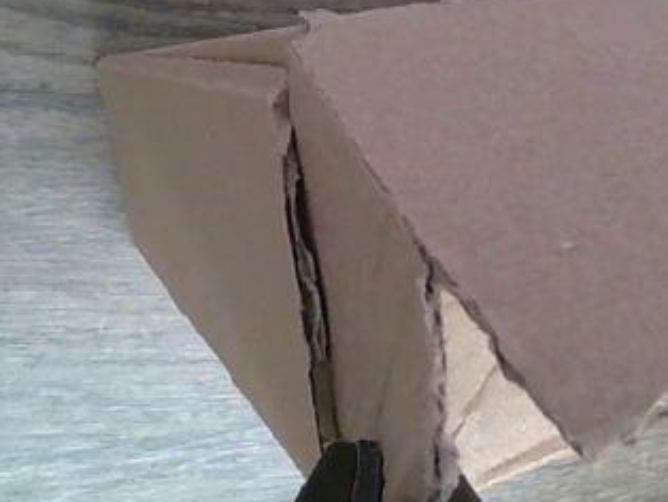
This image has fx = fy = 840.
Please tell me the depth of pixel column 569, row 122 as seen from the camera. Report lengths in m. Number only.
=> 0.096
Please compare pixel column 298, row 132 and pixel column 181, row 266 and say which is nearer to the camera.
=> pixel column 298, row 132
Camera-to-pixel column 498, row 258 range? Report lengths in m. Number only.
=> 0.075
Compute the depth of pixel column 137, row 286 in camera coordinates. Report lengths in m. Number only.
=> 0.278
